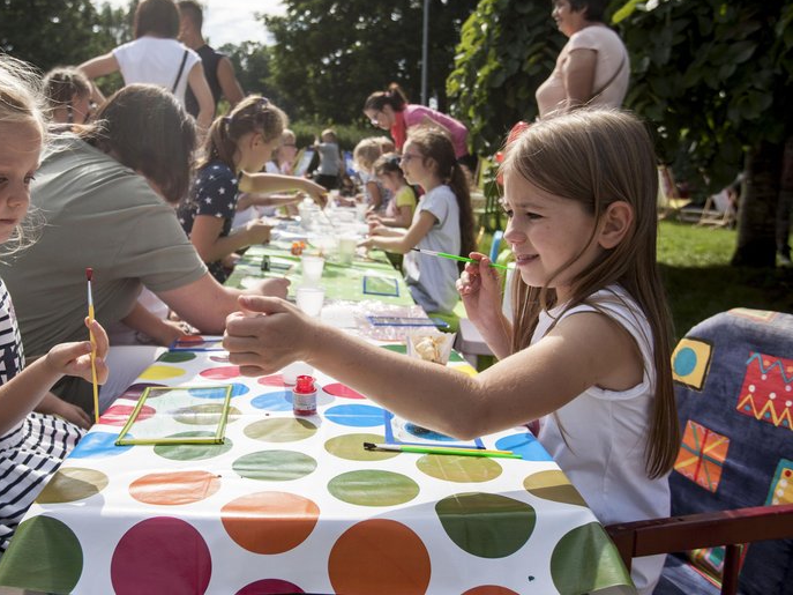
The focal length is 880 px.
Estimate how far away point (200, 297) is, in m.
1.61
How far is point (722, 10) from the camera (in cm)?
346.0
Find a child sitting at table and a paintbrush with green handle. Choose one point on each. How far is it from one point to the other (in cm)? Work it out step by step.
Child sitting at table: at (432, 221), depth ~ 270.2 cm
Paintbrush with green handle: at (456, 258), depth ~ 139.0 cm
Gap across the image ~ 19.8 cm
Depth gap = 270.2 - 139.0 = 131.2 cm
Straight-line distance = sqrt(gap across the image**2 + depth gap**2) = sqrt(19.8**2 + 131.2**2) = 132.7 cm
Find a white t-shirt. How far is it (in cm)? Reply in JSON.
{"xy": [432, 267], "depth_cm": 259.4}
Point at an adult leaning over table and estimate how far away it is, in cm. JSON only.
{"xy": [116, 237], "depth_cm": 158.4}
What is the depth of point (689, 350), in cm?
145.6
